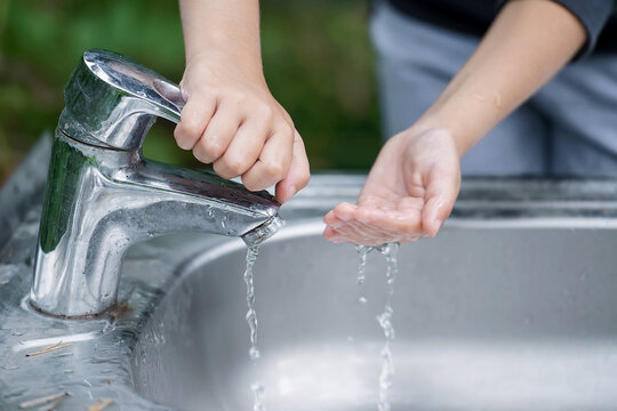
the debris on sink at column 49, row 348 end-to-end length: 2 centimeters.
